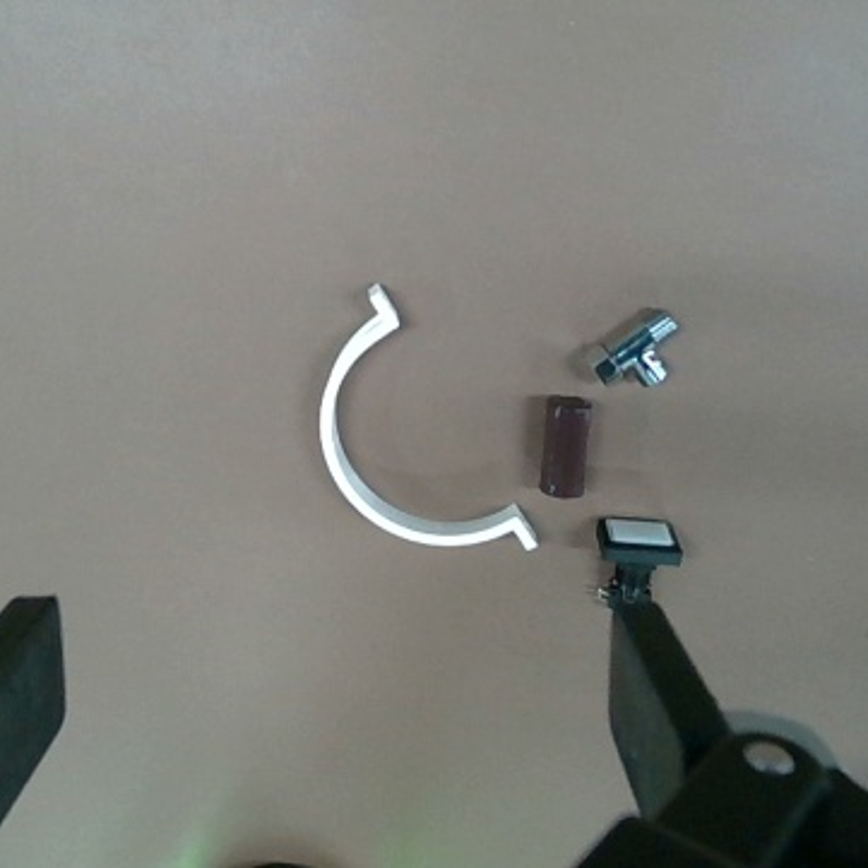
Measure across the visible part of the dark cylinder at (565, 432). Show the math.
Real span ≈ 6.4 cm
Endpoints: (560, 497), (569, 398)
Span in pixels = √((569 - 560)² + (497 - 398)²) = 99 px
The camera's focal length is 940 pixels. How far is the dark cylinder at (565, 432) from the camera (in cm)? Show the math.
Depth = focal length · real span / span in pixels = 940 · 6.4 / 99 = 60.8 cm
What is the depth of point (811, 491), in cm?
61.6
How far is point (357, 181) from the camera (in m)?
0.593
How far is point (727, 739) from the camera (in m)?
0.114
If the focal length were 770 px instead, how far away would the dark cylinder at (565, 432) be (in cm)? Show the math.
Depth = focal length · real span / span in pixels = 770 · 6.4 / 99 = 49.8 cm
